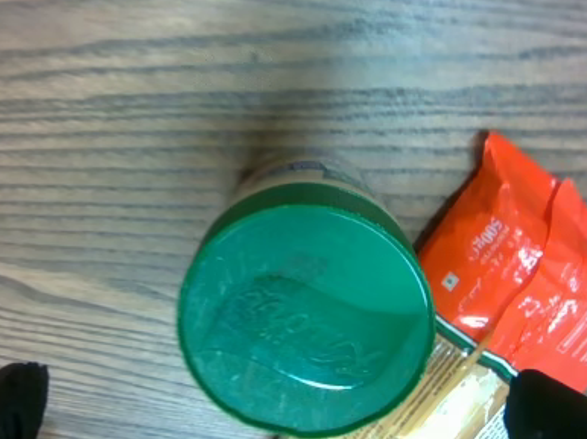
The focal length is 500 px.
* **left-right and up-down from the tool axis to the green-lidded jar:** right: 7mm, then up: 5mm
* **remaining stroke from fingertips to the green-lidded jar:** 17mm
